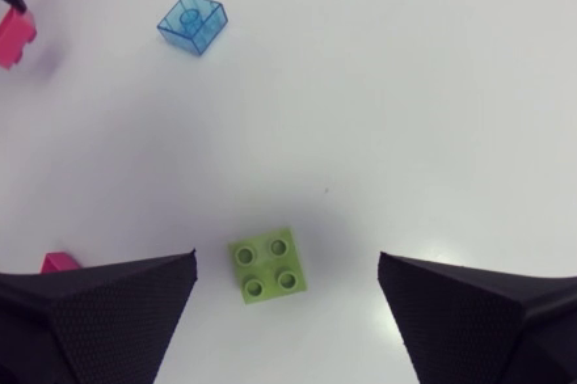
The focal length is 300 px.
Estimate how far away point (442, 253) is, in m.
0.15
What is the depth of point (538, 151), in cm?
15.7
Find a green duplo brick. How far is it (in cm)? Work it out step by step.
Pixel: (270, 268)
Endpoints: (258, 235), (276, 297)
Size in pixels = sqrt((276 - 258)^2 + (297 - 235)^2) = 65 px
Real size: about 3.1 cm
Distance = focal length * real size / size in pixels = 300 * 3.1 / 65 = 14.3 cm
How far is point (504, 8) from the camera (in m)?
0.17
